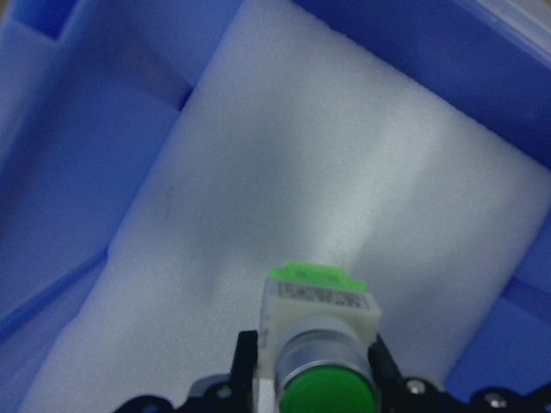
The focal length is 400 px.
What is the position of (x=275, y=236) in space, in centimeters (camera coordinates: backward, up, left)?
(-21.5, -1.6, 0.2)

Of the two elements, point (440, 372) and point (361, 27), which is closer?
point (361, 27)

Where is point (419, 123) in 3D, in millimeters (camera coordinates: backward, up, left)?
(-212, 44, -75)

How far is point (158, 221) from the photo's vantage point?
8.24 inches

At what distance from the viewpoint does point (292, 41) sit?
20.1cm

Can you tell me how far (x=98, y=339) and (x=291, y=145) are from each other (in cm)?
14.8

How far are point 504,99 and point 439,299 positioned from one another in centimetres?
11.3

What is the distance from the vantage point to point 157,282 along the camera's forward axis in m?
0.214

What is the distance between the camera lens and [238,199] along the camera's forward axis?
0.211 metres

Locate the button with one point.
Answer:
[318,330]

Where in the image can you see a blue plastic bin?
(77,111)

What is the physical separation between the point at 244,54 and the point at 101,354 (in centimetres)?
17.8

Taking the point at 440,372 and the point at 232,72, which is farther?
the point at 440,372

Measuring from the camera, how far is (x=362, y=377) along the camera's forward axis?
0.114 m

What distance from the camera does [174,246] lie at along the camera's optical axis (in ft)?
0.695

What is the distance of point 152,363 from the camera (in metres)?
0.220

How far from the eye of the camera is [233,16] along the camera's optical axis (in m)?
0.197

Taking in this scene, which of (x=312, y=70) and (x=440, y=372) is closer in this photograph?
(x=312, y=70)

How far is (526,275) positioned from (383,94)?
127mm
